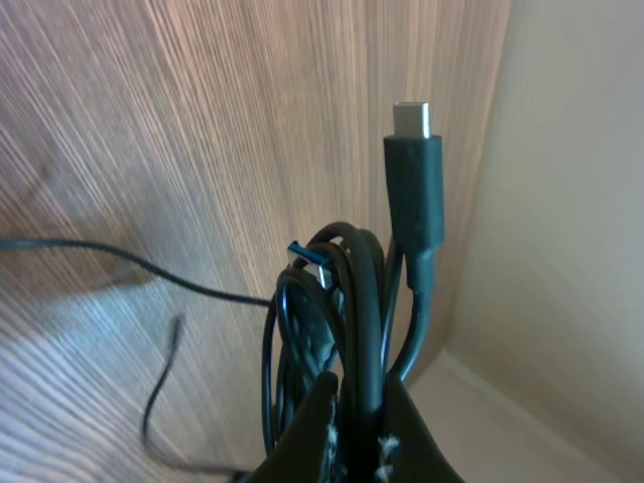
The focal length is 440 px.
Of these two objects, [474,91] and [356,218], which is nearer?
[356,218]

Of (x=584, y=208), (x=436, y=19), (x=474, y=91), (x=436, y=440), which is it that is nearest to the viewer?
(x=436, y=19)

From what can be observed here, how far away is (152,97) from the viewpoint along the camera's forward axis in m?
0.238

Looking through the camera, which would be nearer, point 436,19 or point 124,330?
point 124,330

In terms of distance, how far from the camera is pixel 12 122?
0.663ft

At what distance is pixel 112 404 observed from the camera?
0.328m

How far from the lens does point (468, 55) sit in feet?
1.433

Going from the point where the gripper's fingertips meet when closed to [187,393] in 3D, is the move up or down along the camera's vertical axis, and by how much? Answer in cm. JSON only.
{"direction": "down", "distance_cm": 9.7}

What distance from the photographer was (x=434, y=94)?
0.429 meters

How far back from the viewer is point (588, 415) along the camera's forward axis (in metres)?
0.741

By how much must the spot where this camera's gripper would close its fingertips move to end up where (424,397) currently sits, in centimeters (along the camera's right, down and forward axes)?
(21.3, 30.1, 81.8)

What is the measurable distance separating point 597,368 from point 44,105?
77.6 centimetres

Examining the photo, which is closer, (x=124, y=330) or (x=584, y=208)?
(x=124, y=330)

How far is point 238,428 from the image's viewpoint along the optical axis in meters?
0.474

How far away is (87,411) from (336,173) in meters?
0.257

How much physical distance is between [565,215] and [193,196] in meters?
0.481

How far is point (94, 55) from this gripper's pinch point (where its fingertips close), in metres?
0.201

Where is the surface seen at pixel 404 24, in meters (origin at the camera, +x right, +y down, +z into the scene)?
(0.067, -0.176, 0.348)

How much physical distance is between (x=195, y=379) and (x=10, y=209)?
21.3 cm

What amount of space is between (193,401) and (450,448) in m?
0.637

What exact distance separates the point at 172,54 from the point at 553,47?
403mm

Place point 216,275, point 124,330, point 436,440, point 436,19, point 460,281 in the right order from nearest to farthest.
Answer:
point 124,330, point 216,275, point 436,19, point 460,281, point 436,440

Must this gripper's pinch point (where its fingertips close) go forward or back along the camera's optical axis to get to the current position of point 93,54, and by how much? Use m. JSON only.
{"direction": "forward", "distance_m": 0.115}

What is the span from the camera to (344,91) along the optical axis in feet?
1.108

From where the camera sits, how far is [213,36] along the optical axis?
0.245 m

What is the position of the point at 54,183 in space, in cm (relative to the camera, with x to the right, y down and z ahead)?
(-13.2, -2.9, 22.6)

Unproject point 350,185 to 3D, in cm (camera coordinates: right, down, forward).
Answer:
(2.8, -5.2, 40.4)
